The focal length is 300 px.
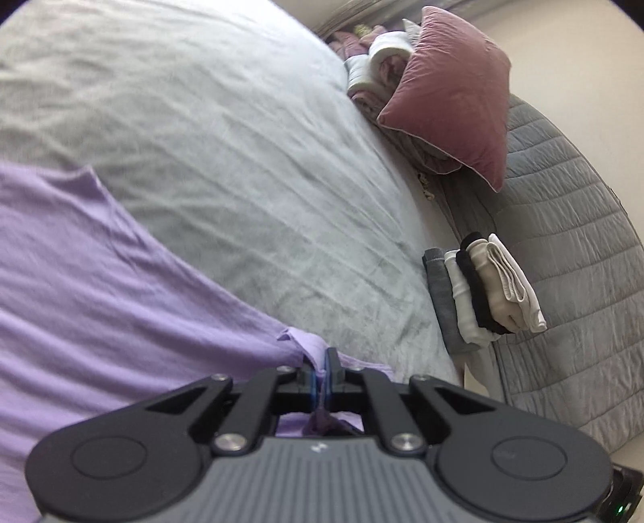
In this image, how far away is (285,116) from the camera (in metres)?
0.391

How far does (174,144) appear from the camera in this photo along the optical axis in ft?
0.685

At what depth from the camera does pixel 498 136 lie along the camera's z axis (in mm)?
693

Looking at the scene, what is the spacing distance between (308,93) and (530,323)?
0.612 meters

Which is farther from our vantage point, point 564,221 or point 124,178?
point 564,221

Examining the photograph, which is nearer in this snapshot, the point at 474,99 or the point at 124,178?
the point at 124,178

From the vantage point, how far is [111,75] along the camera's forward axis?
0.561 feet

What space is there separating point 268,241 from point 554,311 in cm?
81.0

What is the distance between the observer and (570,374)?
1.822 ft

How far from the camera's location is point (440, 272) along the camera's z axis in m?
0.531

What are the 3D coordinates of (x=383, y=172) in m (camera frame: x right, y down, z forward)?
(0.143, -0.245, 0.626)

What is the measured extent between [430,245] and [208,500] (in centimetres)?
68.0

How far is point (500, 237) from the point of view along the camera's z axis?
2.761 feet

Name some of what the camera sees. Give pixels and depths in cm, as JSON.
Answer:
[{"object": "bed", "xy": [242, 161], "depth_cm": 27.1}, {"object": "purple garment", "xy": [121, 290], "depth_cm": 13.5}]

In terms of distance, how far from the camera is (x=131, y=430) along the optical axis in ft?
0.187

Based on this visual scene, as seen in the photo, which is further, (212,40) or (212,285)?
(212,40)

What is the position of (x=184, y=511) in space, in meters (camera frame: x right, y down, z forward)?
(-0.024, 0.040, 0.038)

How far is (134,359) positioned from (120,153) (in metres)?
0.144
